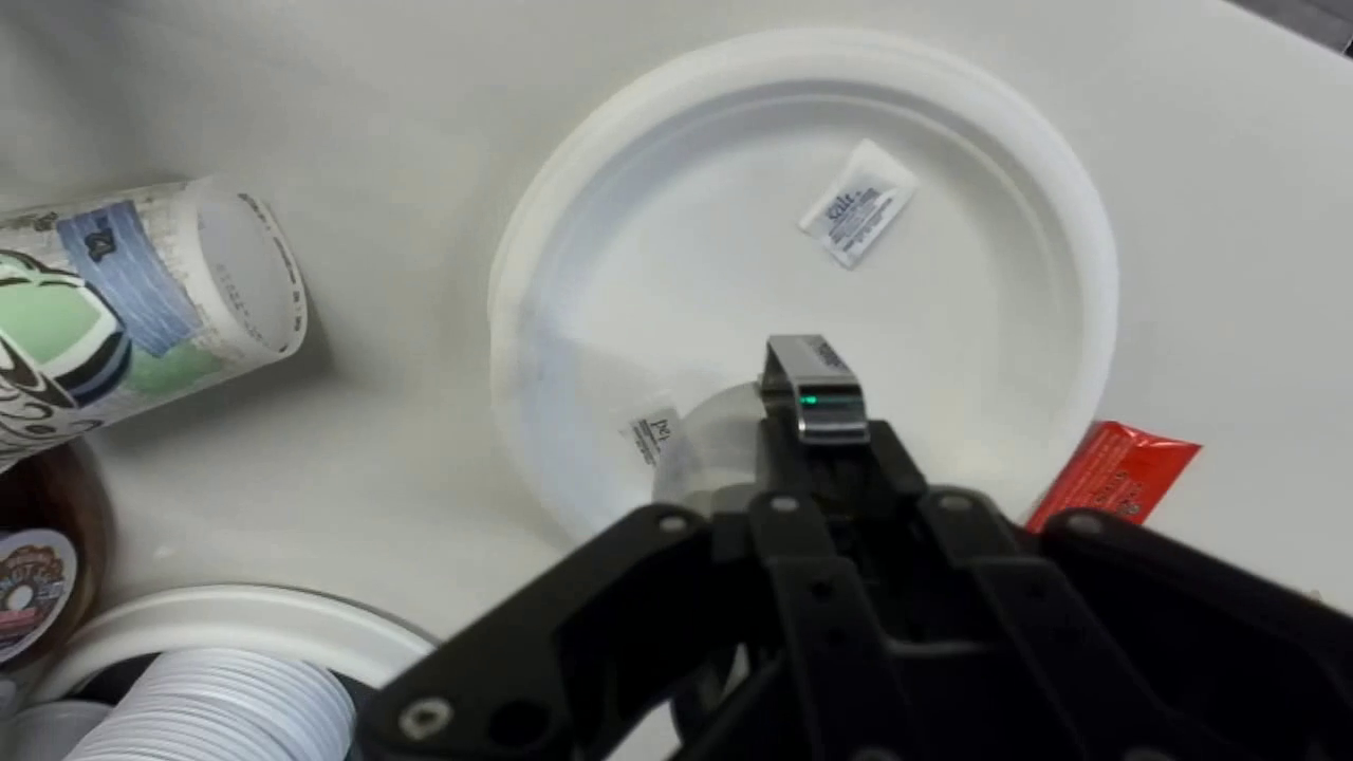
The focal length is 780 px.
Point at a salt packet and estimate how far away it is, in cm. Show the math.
Pixel: (858, 202)
Opposite edges: (824, 250), (894, 158)
Size in pixels = √((894 − 824)² + (250 − 158)²) = 116 px
True size ≈ 3.8 cm
Distance = focal length × true size / size in pixels = 780 × 3.8 / 116 = 25.6 cm
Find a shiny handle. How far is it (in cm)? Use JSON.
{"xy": [819, 381], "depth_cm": 16.1}
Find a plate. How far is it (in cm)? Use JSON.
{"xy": [533, 243], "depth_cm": 25.9}
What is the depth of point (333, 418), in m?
0.310
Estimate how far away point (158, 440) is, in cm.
31.4
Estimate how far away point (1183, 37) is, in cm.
24.9
